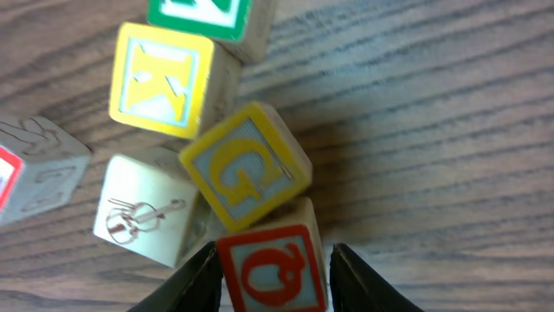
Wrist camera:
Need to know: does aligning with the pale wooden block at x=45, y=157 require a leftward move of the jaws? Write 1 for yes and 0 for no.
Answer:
1
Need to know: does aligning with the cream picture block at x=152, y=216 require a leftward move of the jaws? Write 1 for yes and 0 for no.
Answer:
1
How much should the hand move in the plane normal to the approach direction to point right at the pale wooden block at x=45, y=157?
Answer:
8.4 cm left; 2.8 cm up
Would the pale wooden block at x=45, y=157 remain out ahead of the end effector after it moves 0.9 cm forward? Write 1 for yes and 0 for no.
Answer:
1
